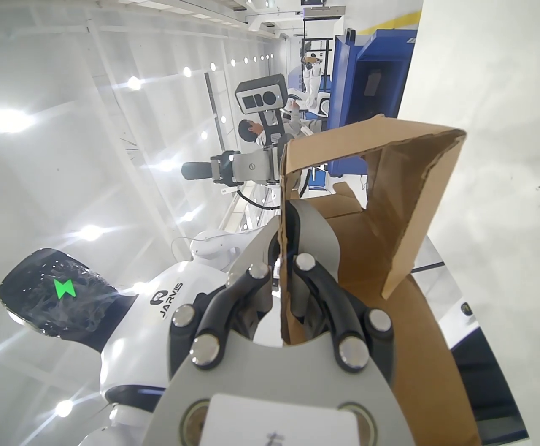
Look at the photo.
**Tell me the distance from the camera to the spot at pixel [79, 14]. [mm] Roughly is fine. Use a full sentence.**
The spot at pixel [79, 14] sits 2474 mm from the camera.

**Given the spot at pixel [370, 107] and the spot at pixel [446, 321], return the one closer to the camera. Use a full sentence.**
Looking at the spot at pixel [370, 107] and the spot at pixel [446, 321], the camera sits closer to the spot at pixel [446, 321].

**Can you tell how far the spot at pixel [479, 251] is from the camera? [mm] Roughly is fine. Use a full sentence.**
The distance between the camera and the spot at pixel [479, 251] comes out to 307 mm.

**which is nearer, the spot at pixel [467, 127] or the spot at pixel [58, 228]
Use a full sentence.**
Of the spot at pixel [467, 127] and the spot at pixel [58, 228], the shallower in depth is the spot at pixel [467, 127].

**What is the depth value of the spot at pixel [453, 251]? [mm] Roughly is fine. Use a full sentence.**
The depth of the spot at pixel [453, 251] is 364 mm.

